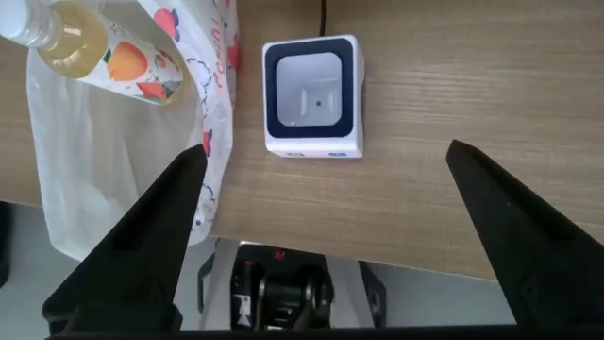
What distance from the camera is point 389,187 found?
1.073 ft

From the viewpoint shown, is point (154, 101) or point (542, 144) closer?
point (542, 144)

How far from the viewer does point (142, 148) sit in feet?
1.325

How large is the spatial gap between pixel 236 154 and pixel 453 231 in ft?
0.832

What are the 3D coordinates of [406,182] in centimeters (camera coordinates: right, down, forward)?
(10.9, 1.4, 32.3)

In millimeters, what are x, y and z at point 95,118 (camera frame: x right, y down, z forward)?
(-265, -65, 394)

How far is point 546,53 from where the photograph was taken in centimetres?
29.6

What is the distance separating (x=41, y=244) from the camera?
1349 mm

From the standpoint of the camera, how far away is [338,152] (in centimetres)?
30.6

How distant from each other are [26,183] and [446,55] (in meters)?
0.599

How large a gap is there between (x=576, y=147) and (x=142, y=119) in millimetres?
484

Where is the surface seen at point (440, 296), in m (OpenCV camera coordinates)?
(0.444, 0.408, 0.986)

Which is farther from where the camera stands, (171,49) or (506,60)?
(171,49)

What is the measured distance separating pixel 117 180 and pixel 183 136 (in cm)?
11.0

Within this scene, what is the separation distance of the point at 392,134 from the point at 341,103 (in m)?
0.076

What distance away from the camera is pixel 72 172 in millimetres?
356

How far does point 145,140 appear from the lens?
0.403 m

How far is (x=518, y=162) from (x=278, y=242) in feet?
0.851

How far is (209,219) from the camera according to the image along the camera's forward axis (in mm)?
367

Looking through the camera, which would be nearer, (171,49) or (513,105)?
(513,105)

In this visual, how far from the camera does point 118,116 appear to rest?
16.23 inches
